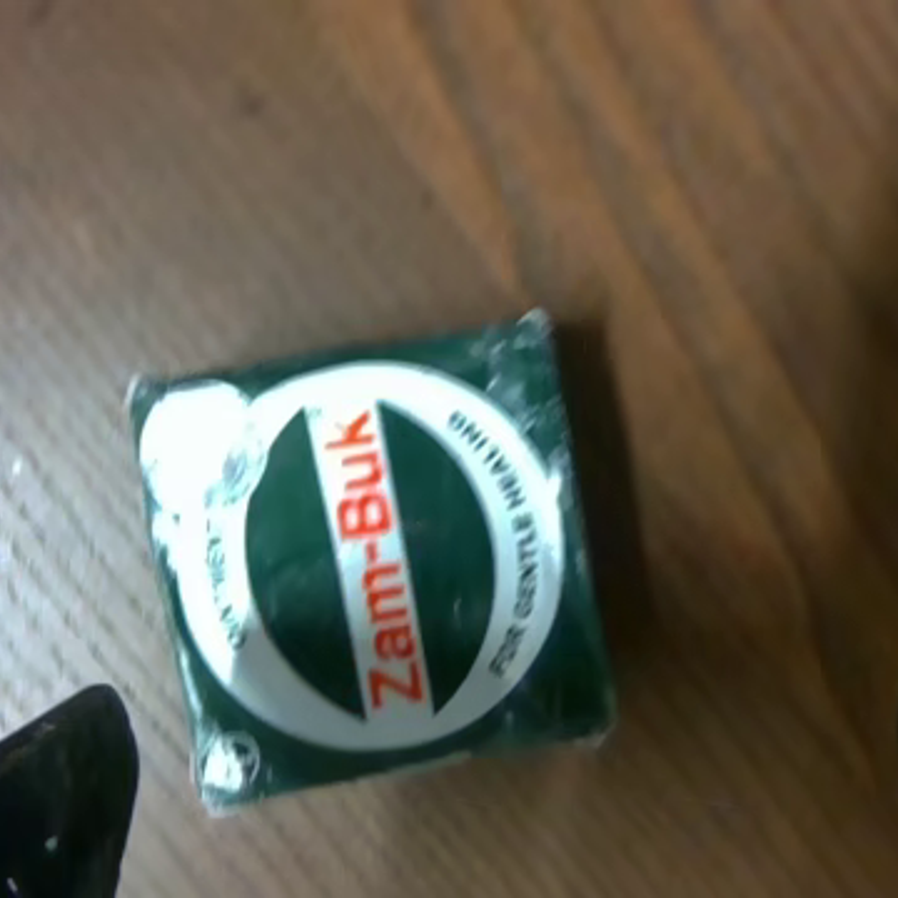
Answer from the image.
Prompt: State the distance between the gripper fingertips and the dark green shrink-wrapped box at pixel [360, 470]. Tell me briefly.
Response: Roughly 4.3 cm.

